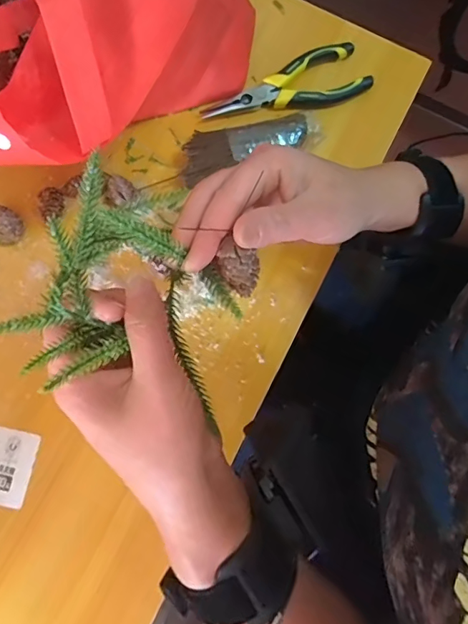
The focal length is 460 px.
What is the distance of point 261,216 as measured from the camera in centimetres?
22.3

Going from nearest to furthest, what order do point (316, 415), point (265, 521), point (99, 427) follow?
point (99, 427) < point (265, 521) < point (316, 415)

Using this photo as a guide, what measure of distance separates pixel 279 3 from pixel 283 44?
0.134ft

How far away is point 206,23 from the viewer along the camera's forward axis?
0.34 m

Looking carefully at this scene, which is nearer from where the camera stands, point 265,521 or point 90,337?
point 90,337

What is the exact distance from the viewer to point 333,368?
1.430ft

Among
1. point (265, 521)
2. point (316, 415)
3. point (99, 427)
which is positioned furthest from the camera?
point (316, 415)

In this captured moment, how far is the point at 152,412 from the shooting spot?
21.7 centimetres

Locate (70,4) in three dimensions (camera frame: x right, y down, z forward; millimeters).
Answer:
(-92, -170, 222)

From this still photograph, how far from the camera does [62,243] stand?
0.693 ft

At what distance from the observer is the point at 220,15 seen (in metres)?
0.34

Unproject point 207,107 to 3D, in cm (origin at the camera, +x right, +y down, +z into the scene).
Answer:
(-2.5, -19.0, 39.4)

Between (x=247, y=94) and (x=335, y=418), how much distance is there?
11.71 inches

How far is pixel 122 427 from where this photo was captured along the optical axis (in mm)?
221

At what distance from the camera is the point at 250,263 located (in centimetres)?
23.1

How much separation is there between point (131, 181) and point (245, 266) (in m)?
0.21

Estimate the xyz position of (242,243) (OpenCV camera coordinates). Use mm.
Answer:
(4, -35, 220)

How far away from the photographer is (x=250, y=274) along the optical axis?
234 millimetres

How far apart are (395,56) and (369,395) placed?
33.2 centimetres

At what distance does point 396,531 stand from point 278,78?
344mm

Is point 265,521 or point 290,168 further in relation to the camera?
point 265,521

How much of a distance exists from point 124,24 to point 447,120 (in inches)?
29.17

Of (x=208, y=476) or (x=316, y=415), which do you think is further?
(x=316, y=415)
